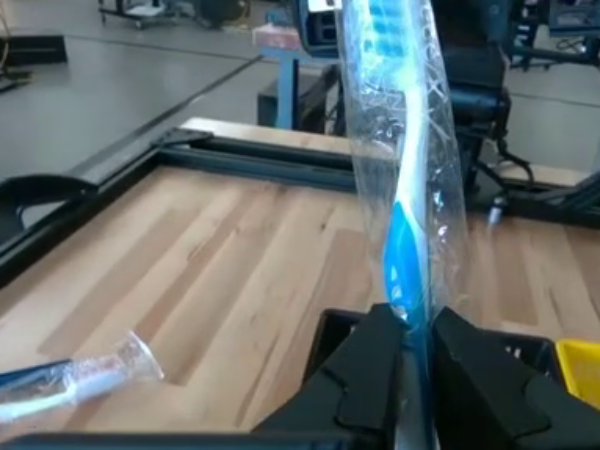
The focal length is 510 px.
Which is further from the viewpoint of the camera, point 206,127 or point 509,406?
point 206,127

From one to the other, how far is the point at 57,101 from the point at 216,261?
3.63 meters

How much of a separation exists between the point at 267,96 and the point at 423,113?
2.24 meters

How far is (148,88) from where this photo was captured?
4.05 meters

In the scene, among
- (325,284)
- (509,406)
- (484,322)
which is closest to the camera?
(509,406)

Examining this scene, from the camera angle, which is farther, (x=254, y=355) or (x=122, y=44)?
(x=122, y=44)

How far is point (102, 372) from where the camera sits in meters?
0.34

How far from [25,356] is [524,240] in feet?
1.56

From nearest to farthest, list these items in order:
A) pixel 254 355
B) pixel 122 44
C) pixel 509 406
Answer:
1. pixel 509 406
2. pixel 254 355
3. pixel 122 44

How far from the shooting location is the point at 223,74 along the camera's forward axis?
4468 mm

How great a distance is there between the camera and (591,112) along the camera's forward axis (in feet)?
12.24

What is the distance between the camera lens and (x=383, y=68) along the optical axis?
0.383 feet

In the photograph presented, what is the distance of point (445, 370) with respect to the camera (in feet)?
0.26

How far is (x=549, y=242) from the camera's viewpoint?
53.7cm

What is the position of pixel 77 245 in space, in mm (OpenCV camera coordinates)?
(-206, 20, 502)

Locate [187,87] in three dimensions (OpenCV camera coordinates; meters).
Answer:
(-0.852, -1.058, 4.105)

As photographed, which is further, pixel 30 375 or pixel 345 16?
pixel 30 375

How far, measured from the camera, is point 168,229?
0.53 meters

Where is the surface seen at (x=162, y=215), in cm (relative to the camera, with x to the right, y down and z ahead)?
(-14.3, -0.9, 56.0)

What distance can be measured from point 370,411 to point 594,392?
323mm

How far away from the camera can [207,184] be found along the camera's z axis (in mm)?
631

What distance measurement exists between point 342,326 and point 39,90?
4075 millimetres

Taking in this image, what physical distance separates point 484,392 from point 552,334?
0.39 m
